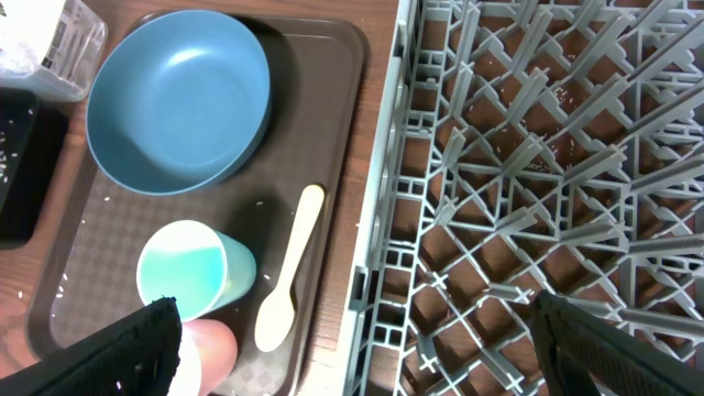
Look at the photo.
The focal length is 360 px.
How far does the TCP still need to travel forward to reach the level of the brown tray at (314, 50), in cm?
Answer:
about 35.7 centimeters
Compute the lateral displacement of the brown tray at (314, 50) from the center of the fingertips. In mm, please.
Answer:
left by 41 millimeters
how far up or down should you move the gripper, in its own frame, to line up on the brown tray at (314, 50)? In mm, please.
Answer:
up by 55 millimeters
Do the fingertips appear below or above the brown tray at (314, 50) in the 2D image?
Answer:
below
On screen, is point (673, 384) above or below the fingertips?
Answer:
below
